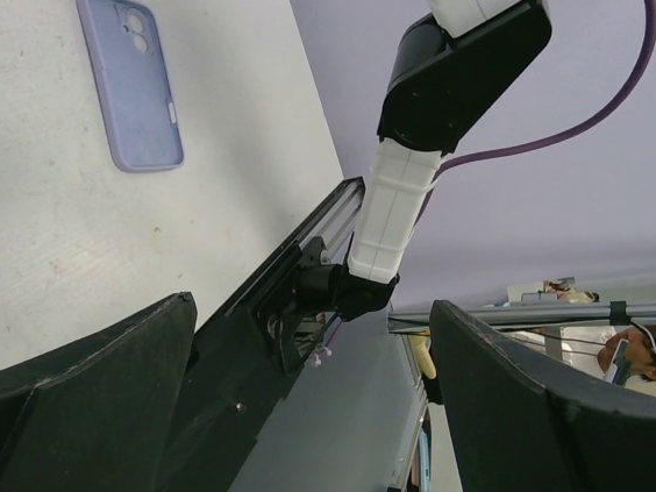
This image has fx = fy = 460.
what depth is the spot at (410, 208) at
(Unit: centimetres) 42.9
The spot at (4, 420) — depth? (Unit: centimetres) 6.3
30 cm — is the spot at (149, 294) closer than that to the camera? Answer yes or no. no
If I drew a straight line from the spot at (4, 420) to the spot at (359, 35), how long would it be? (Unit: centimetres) 75.4
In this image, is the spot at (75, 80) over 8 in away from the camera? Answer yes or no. yes
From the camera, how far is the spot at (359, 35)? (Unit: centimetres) 72.1
